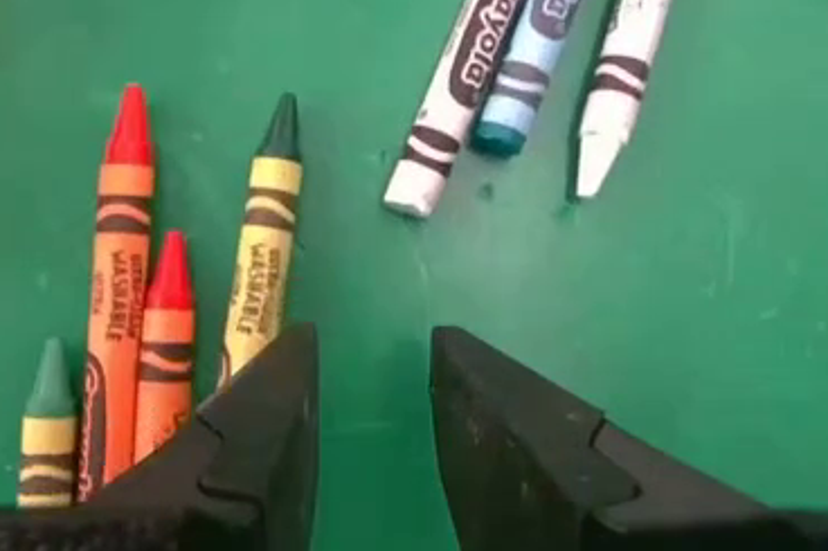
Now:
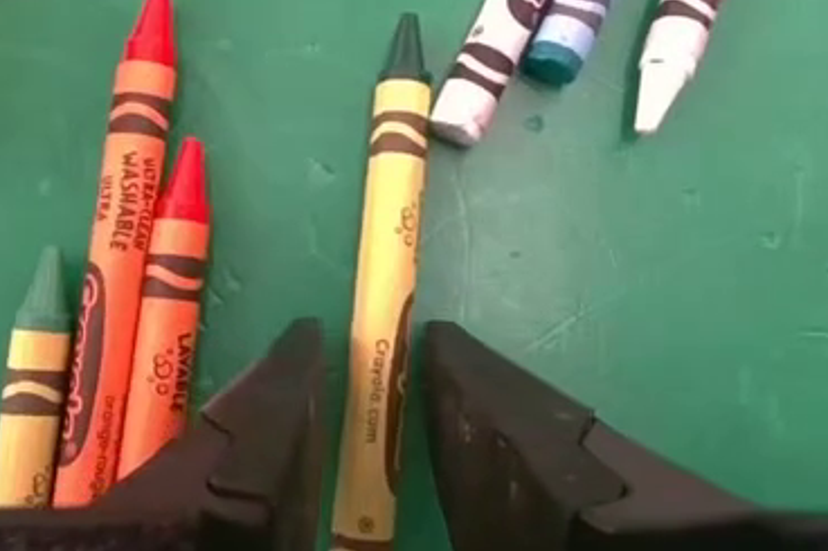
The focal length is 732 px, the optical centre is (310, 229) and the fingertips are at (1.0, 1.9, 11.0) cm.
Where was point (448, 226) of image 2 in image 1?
[412, 295]
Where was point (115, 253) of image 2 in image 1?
[111, 343]
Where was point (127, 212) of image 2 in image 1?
[119, 306]
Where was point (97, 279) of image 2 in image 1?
[97, 368]
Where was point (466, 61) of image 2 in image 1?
[413, 143]
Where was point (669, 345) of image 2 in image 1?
[618, 390]
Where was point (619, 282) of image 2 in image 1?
[572, 336]
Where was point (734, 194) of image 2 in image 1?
[671, 249]
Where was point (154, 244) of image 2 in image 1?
[145, 332]
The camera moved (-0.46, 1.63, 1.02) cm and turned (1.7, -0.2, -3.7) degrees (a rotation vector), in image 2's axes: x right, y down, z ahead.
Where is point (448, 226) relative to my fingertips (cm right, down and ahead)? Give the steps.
Same point in image 1: (412, 295)
Lens distortion: small
Without the rotation = (412, 295) rotated by (-1.7, 0.2, 3.7) degrees = (410, 324)
Parallax in y = 324 - 226 = 98 px
Pixels from centre = 324 - 229 = 95 px
Depth = (focal length · move down - pixels from centre · move ahead) / parallax = (732 · 1.63 - 95 · 1.02) / 98 = (1193.16 - 96.9) / 98 = 1096.26 / 98 = 11.2 cm
Right of the camera = (x - centre x) · depth / focal length = (448 - 310) · 11.2 / 732 = 2.1 cm
Down from the camera = (y - centre y) · depth / focal length = (226 - 229) · 11.2 / 732 = 0.0 cm
Offset = (right, down, depth) - fingertips = (2.1, 0.0, 11.2) - (1.0, 1.9, 11.0) = (1.1, -1.9, 0.2) cm
Between the fingers? maybe
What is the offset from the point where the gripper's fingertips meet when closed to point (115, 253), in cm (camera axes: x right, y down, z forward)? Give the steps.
Same point in image 1: (111, 343)
Lens distortion: small
Without the rotation = (111, 343) rotated by (-1.7, 0.2, 3.7) degrees = (105, 352)
Parallax in y = 352 - 253 = 99 px
Pixels from centre = 352 - 229 = 123 px
Depth = (focal length · move down - pixels from centre · move ahead) / parallax = (732 · 1.63 - 123 · 1.02) / 99 = (1193.16 - 125.46) / 99 = 1067.7 / 99 = 10.8 cm
Right of the camera = (x - centre x) · depth / focal length = (115 - 310) · 10.8 / 732 = -2.9 cm
Down from the camera = (y - centre y) · depth / focal length = (253 - 229) · 10.8 / 732 = 0.4 cm
Offset = (right, down, depth) - fingertips = (-2.9, 0.4, 10.8) - (1.0, 1.9, 11.0) = (-3.9, -1.5, -0.2) cm
Between the fingers? maybe
